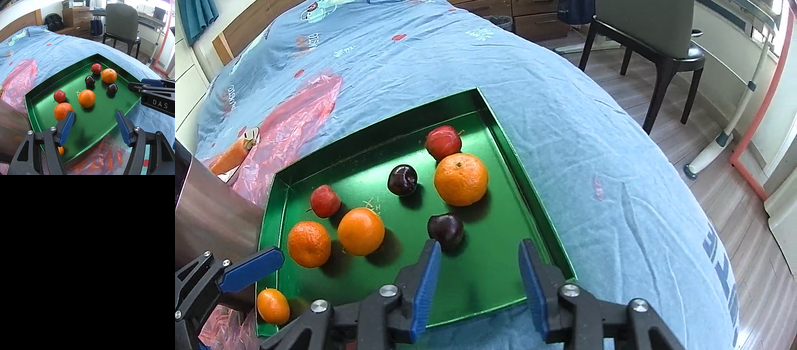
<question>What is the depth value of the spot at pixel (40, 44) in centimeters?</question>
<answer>56.2</answer>
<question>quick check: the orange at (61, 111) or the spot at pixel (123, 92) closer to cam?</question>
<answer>orange at (61, 111)</answer>
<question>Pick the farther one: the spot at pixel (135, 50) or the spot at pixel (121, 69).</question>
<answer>spot at pixel (135, 50)</answer>
